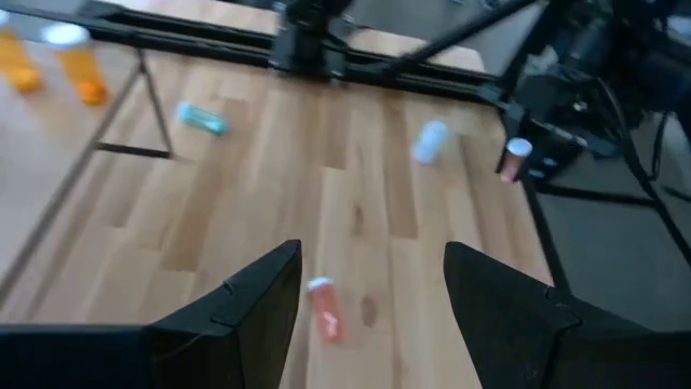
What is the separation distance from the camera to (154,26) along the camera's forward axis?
59.3 cm

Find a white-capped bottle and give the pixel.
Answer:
(516,159)

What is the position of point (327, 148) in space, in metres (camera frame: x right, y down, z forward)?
(-0.030, -0.072, 0.520)

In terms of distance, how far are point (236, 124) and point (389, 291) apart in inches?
12.62

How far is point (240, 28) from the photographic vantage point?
24.85 inches

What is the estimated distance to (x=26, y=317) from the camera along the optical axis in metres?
0.329

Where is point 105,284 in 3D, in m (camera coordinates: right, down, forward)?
(-0.251, 0.090, 0.358)

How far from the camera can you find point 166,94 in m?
0.525

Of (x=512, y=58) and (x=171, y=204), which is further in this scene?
(x=512, y=58)

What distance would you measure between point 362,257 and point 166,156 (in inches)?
11.38

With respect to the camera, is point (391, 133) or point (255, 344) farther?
point (391, 133)

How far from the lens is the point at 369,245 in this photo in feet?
1.443

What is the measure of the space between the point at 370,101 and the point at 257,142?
21.3cm

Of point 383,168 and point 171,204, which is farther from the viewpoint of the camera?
point 383,168

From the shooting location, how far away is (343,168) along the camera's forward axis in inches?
19.87

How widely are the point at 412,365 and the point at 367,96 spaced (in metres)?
0.426

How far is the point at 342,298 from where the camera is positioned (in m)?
0.396

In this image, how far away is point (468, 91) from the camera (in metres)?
0.639

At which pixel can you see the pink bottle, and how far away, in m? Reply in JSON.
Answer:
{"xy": [324, 319], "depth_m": 0.379}
